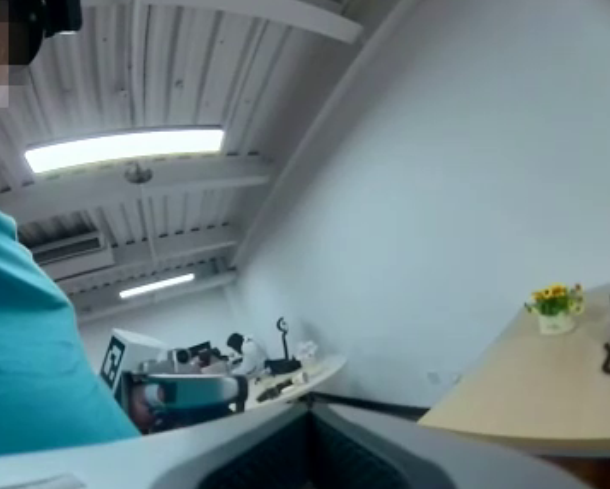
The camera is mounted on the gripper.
Question: The surface at (x=187, y=276) is how far from the camera? [centimeters] Don't use digits.
Answer: Three hundred seventy-three centimetres.

Question: From the camera's point of view, how much farther is the surface at (x=130, y=243) than the surface at (x=501, y=346)? [centimeters] Don't use digits.
Answer: Two hundred fifty-three centimetres.

Question: Estimate the camera's range to the surface at (x=183, y=120). [centimeters] Don't use digits.
Answer: One hundred ninety-seven centimetres.

